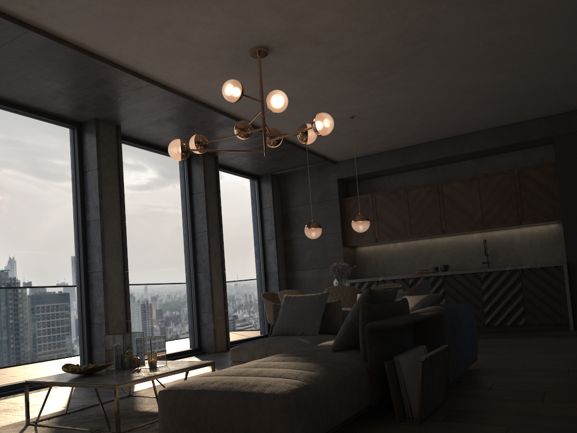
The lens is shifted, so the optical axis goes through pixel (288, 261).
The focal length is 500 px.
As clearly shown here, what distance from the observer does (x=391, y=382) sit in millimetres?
2864

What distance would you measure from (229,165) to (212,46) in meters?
3.88

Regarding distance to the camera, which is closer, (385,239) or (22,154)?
(22,154)

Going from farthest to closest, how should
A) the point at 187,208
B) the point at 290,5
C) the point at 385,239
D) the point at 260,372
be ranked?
the point at 385,239, the point at 187,208, the point at 290,5, the point at 260,372

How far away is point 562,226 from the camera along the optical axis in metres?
7.45

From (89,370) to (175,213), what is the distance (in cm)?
417

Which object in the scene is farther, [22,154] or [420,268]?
[420,268]

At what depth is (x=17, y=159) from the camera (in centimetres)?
528

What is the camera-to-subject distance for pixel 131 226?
257 inches

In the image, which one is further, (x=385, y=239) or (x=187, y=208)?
(x=385, y=239)

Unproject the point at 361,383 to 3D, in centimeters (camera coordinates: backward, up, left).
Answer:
(-284, -69, -42)

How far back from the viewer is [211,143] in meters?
7.10

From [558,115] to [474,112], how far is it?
1.35m

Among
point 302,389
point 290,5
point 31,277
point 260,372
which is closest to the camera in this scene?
point 302,389

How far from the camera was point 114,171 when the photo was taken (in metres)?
6.05

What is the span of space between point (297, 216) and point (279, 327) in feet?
15.1

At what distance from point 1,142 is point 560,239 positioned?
24.5ft

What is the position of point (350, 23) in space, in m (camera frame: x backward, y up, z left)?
(-4.27, 2.05, -0.53)

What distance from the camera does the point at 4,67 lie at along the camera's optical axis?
14.7 ft

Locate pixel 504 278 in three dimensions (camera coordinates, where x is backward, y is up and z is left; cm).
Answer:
(-731, -24, -316)

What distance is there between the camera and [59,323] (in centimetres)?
552

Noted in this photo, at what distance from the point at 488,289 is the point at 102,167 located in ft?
18.4

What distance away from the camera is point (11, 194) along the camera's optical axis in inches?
204
